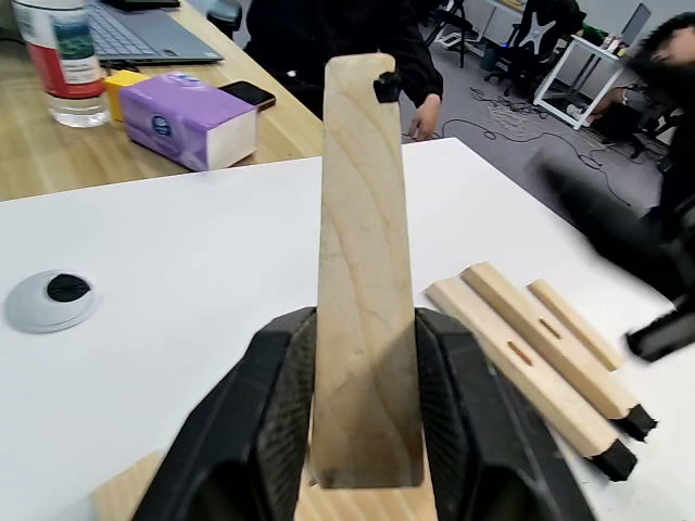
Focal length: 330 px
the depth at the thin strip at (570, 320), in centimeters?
Approximately 40.0 cm.

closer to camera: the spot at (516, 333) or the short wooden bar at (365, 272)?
The short wooden bar at (365, 272), by the look of it.

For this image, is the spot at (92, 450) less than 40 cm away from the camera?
yep

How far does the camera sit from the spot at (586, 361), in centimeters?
Around 34.4 cm.

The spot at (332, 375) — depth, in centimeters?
Around 8.7 cm.

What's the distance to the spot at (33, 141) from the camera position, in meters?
That's 0.376 m.

